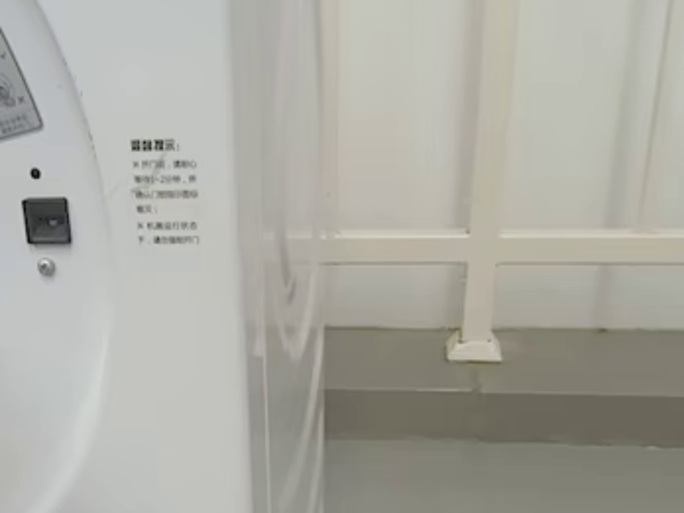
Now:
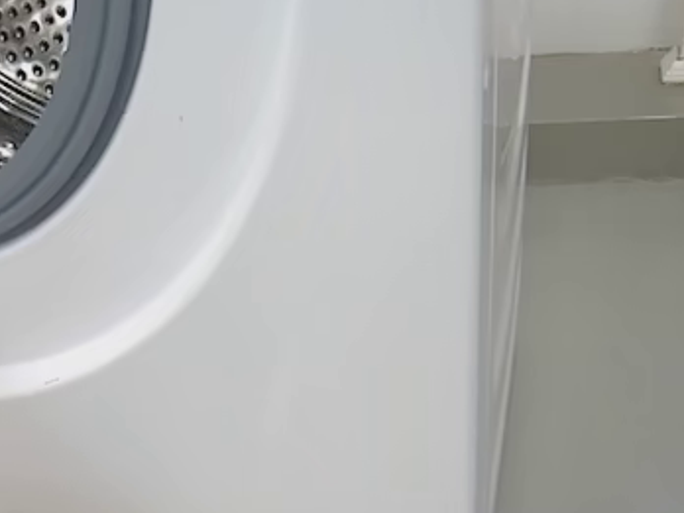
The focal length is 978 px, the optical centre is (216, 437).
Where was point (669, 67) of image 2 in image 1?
[452, 348]
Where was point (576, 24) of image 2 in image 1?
[380, 305]
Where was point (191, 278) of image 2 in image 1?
out of view
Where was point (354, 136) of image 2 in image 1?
[150, 440]
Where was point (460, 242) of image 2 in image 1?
out of view
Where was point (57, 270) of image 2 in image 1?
out of view
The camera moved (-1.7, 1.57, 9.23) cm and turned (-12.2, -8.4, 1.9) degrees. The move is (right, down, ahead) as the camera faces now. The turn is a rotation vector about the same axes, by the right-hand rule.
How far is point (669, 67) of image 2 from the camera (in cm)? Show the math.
In image 1: (452, 348)
Lens distortion: small
Corrected for the turn = (452, 348) rotated by (12.2, 8.4, -1.9) degrees = (619, 109)
Parallax in x = 619 - 669 = -50 px
Pixels from centre = 619 - 216 = 403 px
Depth = (focal length * move right - pixels from centre * move ahead) / parallax = (978 * (-1.7) - 403 * 9.23) / (-50) = (-1662.6 - 3719.69) / (-50) = -5382.29 / (-50) = 107.6 cm
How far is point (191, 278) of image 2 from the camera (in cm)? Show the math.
In image 1: out of view, so can't triangulate
Depth ≈ 44.2 cm
